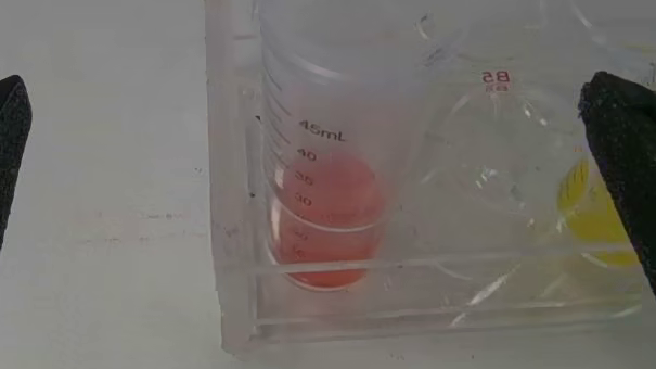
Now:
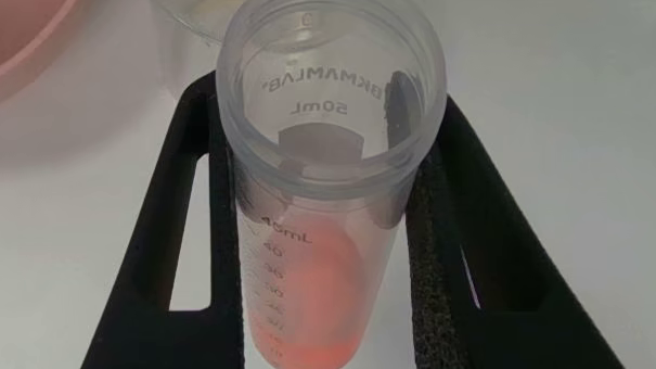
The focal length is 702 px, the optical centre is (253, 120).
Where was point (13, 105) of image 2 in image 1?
out of view
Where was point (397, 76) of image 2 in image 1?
moved
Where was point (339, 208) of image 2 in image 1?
moved
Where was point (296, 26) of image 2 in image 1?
moved
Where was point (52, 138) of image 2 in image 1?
out of view
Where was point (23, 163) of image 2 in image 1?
out of view
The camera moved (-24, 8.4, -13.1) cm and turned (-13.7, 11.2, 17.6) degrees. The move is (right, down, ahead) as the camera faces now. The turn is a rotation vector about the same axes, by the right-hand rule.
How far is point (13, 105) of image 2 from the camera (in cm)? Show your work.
In image 1: out of view, so can't triangulate
Depth ≈ 29.9 cm
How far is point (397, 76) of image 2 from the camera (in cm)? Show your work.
In image 1: it moved, so can't triangulate
Depth ≈ 11.1 cm
